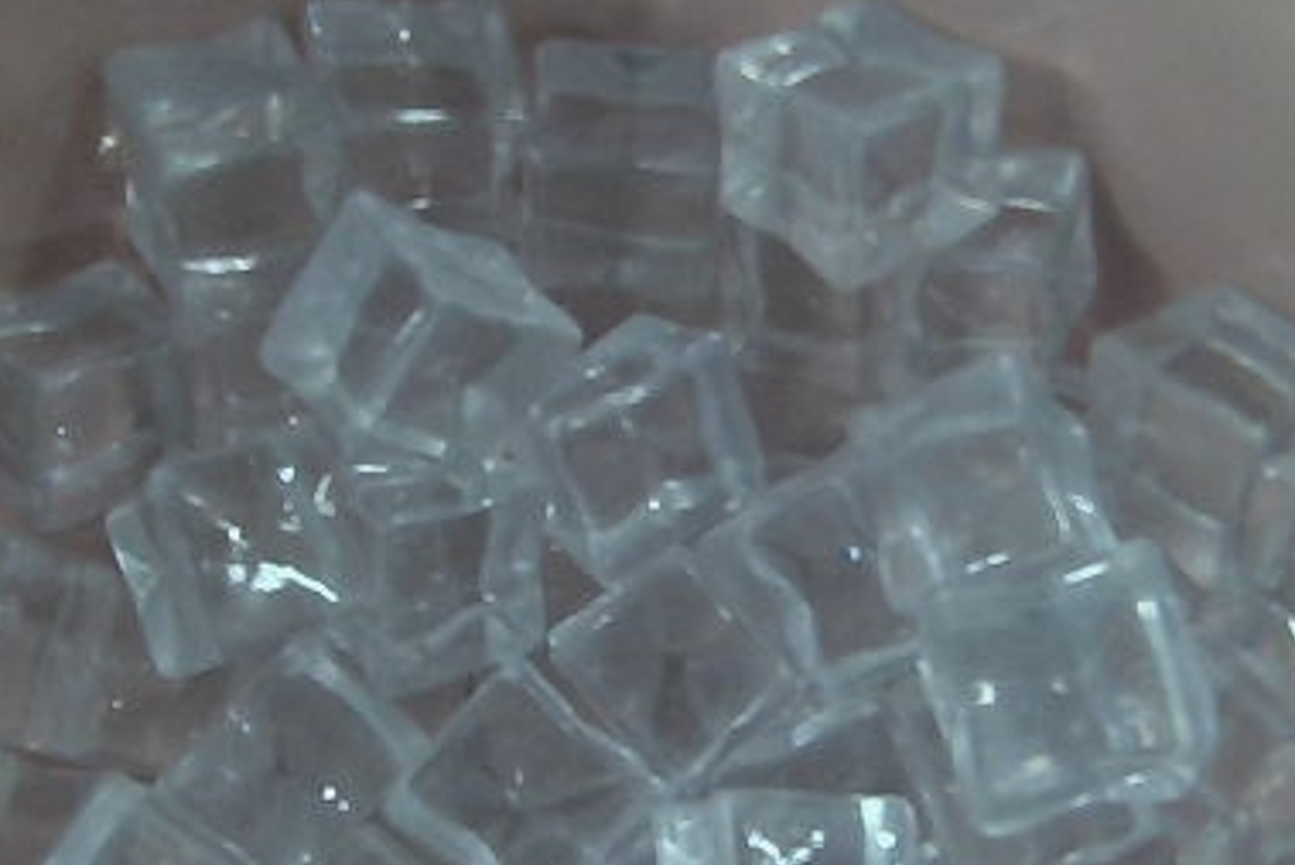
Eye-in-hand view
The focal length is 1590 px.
Operator: Edge to edge, how wide is the ice at pixel (859, 114)? Measure in inches. Format: JSON
Robot: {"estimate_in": 1.1}
